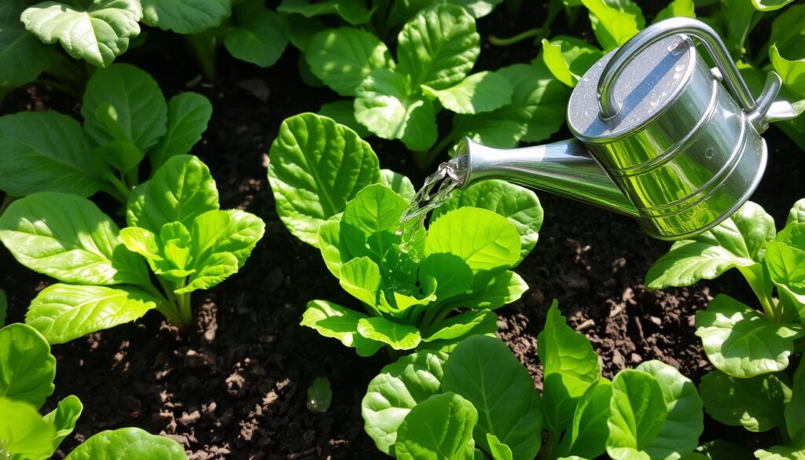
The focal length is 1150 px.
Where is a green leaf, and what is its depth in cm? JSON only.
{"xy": [85, 310], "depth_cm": 119.7}
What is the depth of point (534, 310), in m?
1.36
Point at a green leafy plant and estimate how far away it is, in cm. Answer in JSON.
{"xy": [373, 244], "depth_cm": 126.2}
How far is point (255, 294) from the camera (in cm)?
136.4
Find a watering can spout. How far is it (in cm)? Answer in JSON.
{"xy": [543, 171], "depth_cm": 110.5}
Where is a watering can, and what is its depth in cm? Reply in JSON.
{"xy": [651, 136], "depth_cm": 101.7}
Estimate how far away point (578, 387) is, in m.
1.16
